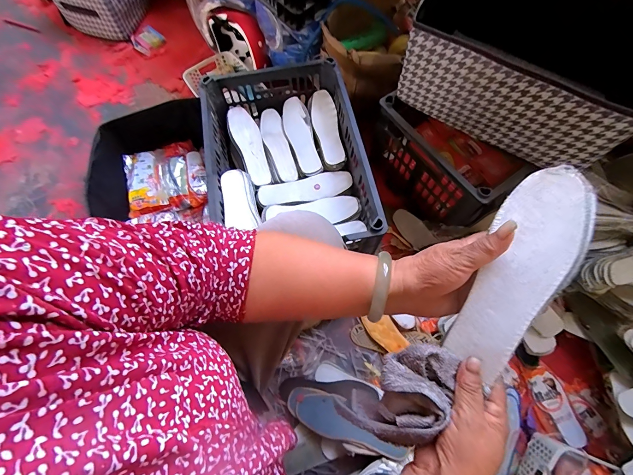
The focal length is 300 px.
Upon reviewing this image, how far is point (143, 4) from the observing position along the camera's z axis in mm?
1191

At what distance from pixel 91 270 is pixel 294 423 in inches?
26.94

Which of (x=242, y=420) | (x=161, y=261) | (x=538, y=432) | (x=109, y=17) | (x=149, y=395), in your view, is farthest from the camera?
(x=109, y=17)

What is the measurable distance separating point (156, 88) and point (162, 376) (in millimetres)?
1263

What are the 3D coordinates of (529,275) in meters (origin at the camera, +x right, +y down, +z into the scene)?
(0.192, 0.034, 0.273)

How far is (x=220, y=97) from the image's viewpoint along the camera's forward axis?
0.782m

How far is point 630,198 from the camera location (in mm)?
661

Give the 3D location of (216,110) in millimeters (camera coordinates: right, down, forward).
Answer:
(-263, -336, 801)

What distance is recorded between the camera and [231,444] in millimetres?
247

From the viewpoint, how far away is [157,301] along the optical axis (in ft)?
0.779

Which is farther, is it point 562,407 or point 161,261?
point 562,407

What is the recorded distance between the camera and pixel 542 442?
644 mm

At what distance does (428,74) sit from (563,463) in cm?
83.7

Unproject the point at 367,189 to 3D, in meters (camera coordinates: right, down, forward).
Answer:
(0.110, -0.105, 0.659)

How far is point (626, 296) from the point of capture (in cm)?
68.9

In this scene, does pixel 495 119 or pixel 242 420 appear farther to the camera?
pixel 495 119

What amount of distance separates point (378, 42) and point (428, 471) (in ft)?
3.486

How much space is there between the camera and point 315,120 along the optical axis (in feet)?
2.696

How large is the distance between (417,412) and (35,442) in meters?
0.275

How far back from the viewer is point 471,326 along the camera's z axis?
0.962ft

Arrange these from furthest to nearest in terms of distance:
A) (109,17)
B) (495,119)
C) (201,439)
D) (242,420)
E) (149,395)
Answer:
(109,17)
(495,119)
(242,420)
(201,439)
(149,395)

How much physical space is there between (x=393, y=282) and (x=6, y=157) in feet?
4.785

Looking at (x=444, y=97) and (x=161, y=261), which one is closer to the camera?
(x=161, y=261)
